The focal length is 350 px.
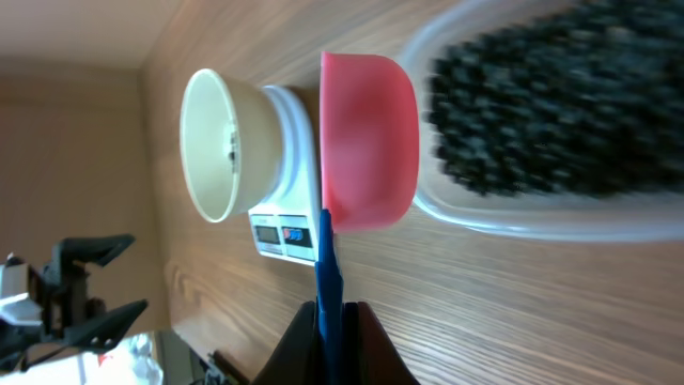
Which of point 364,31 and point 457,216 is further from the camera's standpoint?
point 364,31

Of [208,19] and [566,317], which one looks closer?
[566,317]

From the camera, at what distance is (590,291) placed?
8.23 inches

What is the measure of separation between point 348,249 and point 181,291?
73.2 cm

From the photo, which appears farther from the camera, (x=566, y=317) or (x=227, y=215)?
(x=227, y=215)

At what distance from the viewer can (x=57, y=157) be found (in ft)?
2.97

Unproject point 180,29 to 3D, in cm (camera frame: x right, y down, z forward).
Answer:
(-32.5, -33.3, 70.5)

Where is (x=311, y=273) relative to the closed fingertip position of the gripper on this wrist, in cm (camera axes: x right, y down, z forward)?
(-3.4, 6.8, 34.3)

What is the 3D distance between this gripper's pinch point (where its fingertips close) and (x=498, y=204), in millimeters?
143

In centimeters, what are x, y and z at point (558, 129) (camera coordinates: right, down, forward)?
(10.8, -3.1, 16.9)

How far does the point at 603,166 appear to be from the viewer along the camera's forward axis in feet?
0.52

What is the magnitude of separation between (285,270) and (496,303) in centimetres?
30.2

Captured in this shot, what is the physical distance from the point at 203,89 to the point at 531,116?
355mm

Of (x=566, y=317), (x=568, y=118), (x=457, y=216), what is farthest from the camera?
(x=566, y=317)

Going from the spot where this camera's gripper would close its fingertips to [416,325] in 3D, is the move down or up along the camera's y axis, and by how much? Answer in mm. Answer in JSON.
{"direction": "down", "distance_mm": 88}

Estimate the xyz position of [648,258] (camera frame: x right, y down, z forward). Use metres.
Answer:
(0.169, 0.036, 0.187)

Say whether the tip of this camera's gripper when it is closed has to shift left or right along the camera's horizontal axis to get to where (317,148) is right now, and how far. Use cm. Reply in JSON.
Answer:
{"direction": "left", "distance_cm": 2.3}

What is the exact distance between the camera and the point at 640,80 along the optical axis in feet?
0.47

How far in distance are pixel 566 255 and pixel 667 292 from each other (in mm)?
48

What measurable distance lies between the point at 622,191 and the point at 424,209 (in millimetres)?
92

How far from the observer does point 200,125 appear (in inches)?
17.58

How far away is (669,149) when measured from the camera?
0.14 m

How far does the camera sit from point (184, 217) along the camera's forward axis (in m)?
0.83

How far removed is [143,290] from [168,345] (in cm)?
134.0

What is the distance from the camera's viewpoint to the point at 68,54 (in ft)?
2.81

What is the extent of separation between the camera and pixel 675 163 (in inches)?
5.50

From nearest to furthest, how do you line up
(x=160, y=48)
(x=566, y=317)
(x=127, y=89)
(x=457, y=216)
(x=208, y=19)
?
(x=457, y=216), (x=566, y=317), (x=208, y=19), (x=160, y=48), (x=127, y=89)
